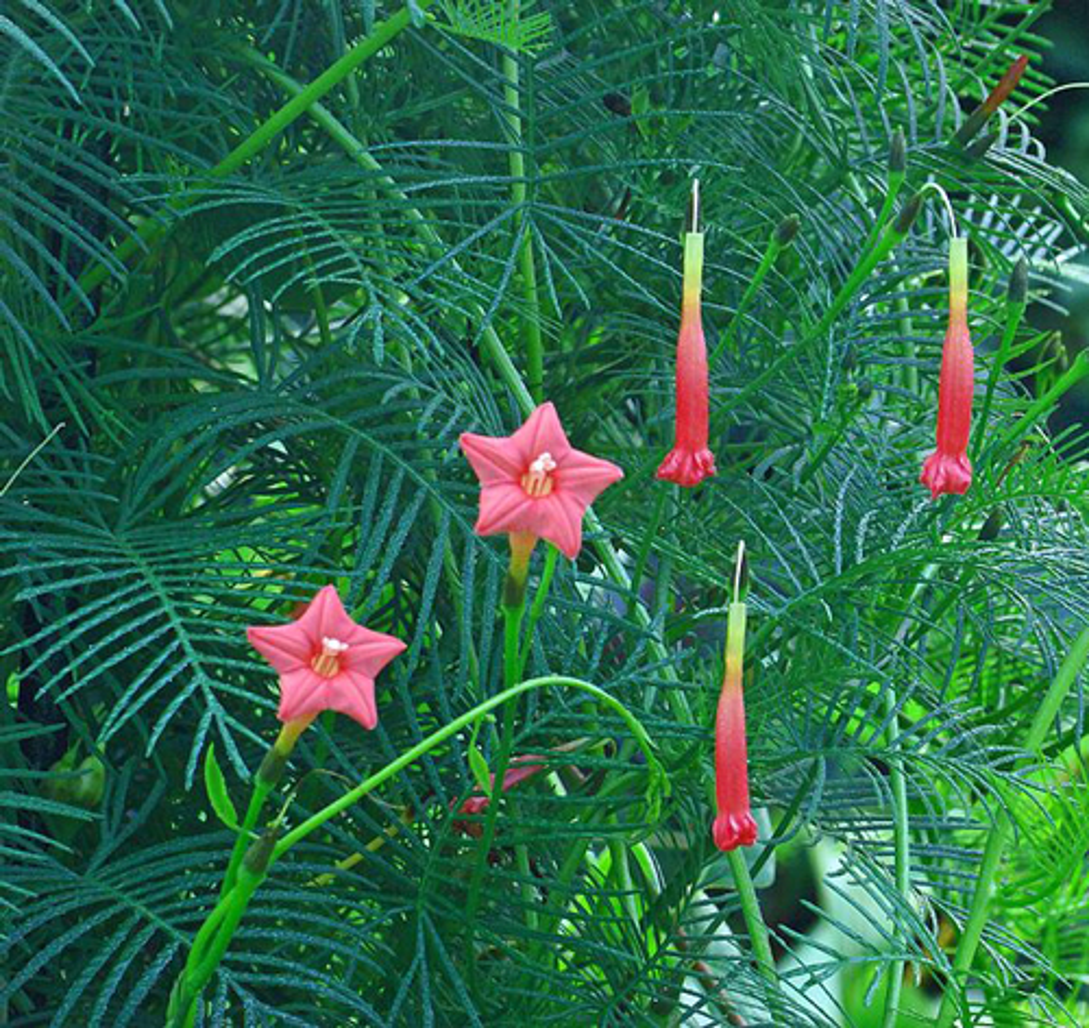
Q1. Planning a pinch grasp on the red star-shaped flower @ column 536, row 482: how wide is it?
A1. About 0.6 inches

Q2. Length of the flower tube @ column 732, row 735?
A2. About 1.6 inches

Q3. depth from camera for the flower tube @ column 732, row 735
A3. About 12.7 inches

